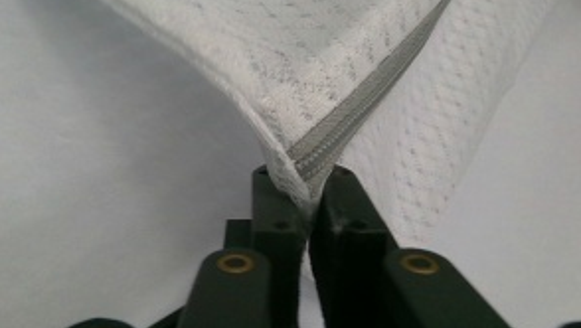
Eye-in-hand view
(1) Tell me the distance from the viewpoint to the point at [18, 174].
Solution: The estimated depth of the point at [18, 174] from the camera is 9.8 centimetres.
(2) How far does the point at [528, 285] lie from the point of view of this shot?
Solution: The point at [528, 285] lies at roughly 16.9 centimetres from the camera.
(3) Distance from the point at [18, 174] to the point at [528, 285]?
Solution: The point at [528, 285] and the point at [18, 174] sit about 17.7 centimetres from each other.
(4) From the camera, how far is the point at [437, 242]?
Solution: The distance between the lens and the point at [437, 242] is 14.9 centimetres.
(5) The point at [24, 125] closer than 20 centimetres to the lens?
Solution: Yes
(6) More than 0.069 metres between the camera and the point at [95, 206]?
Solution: Yes
